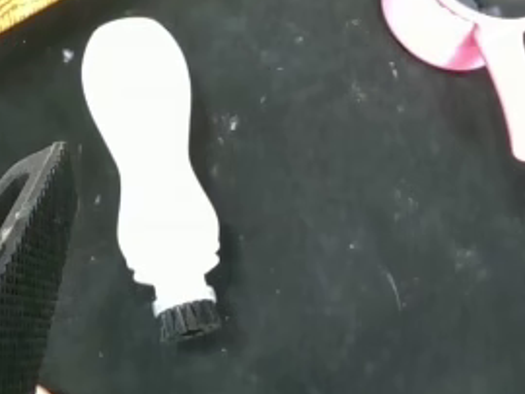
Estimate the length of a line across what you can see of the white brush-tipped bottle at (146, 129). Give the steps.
Actual size ≈ 14.7 cm
Opposite edges: (122, 19), (192, 334)
Size in the image = √((192 − 122)² + (334 − 19)²) = 323 px
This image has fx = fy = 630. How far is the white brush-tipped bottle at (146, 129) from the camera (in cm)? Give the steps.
Depth = focal length × actual size / size in the image = 630 × 14.7 / 323 = 28.7 cm
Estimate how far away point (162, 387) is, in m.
0.269
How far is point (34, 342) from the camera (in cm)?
10.0
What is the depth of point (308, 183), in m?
0.316
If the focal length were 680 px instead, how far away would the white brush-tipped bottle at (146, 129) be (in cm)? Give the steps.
Depth = focal length × actual size / size in the image = 680 × 14.7 / 323 = 30.9 cm
